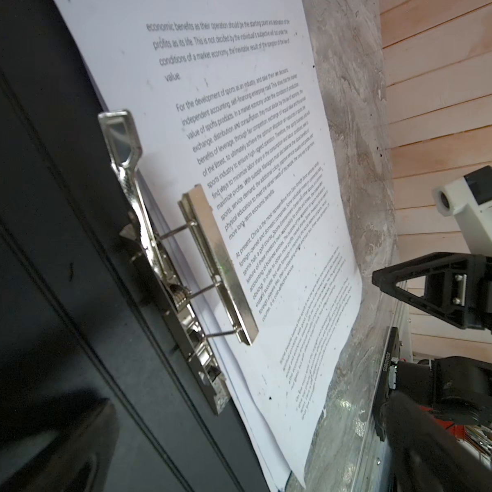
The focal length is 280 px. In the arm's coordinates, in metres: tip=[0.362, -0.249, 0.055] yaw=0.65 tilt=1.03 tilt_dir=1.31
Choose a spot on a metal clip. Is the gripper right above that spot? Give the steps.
Metal clip: at (213, 273)
Spot straight below the gripper: (171, 385)
Gap right in the picture ≈ 0.002 m
Gap up in the picture ≈ 0.044 m
Picture right, in the arm's axes = (cos(yaw), sin(yaw)) = (cos(0.65), sin(0.65)) = (0.796, 0.605)
Picture up, in the arm's axes = (-sin(yaw), cos(yaw)) = (-0.605, 0.796)
Move = gap right × picture right + gap up × picture up = 0.002 × (0.796, 0.605) + 0.044 × (-0.605, 0.796) = (-0.025, 0.036) m
Goal = tip + move = (0.362, -0.249) + (-0.025, 0.036) = (0.337, -0.213) m
Distance to move = √((-0.025)² + 0.036²) = 0.044 m
Lined up (within 0.02 m)? 0.044 ≥ 0.02, so no
